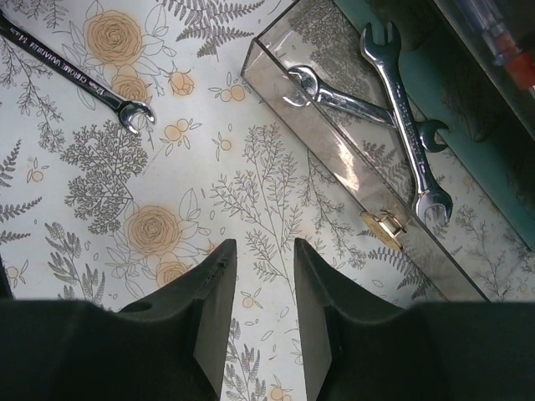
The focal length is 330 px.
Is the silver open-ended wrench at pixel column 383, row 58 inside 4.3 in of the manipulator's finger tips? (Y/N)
N
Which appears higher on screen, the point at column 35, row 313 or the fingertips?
The fingertips
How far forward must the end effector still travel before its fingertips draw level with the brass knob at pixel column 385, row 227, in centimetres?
Roughly 6.0 cm
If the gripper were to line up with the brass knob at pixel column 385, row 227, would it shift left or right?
Right
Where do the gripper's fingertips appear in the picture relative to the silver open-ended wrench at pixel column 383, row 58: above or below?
Below
